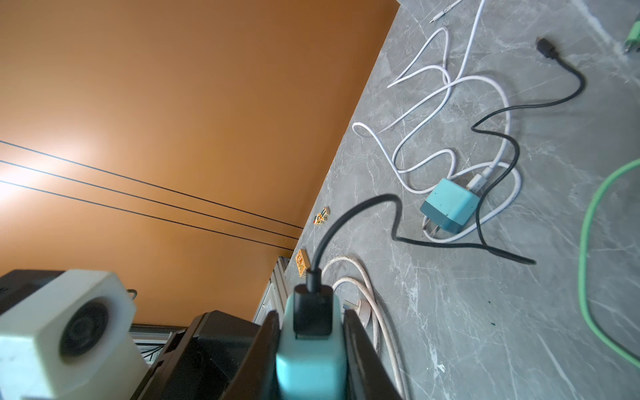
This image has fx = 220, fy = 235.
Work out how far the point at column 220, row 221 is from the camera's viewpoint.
approximately 586 millimeters
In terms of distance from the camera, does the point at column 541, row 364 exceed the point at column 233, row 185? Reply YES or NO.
NO
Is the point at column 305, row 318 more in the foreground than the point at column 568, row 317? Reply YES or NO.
YES
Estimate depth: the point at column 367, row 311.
approximately 304 millimeters
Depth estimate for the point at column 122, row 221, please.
approximately 514 millimeters
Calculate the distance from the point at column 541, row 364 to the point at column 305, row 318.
approximately 211 millimeters
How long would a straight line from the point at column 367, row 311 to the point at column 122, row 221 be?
approximately 560 millimeters
